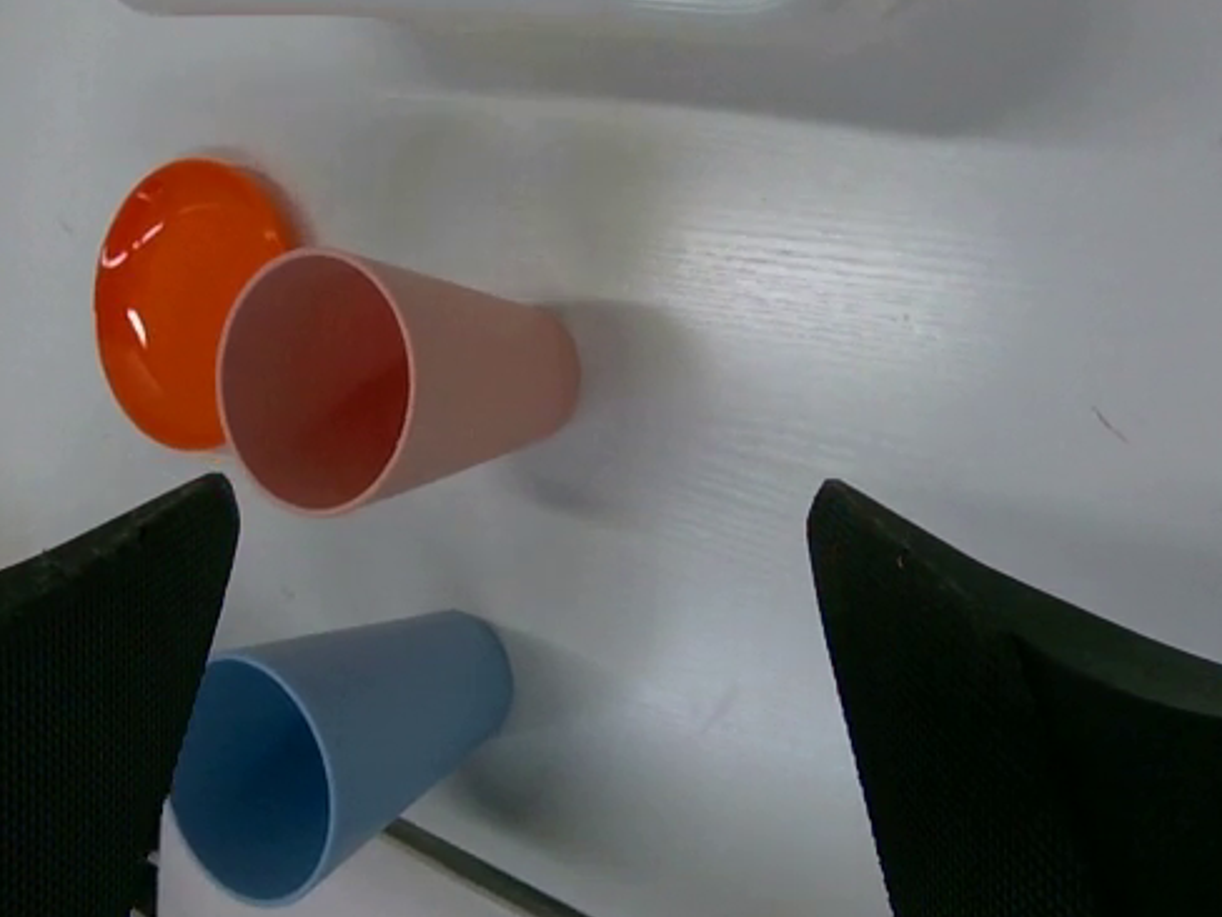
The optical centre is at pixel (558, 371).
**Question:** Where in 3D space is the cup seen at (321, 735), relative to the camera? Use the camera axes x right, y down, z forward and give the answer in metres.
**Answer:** (-0.077, 0.118, 0.317)

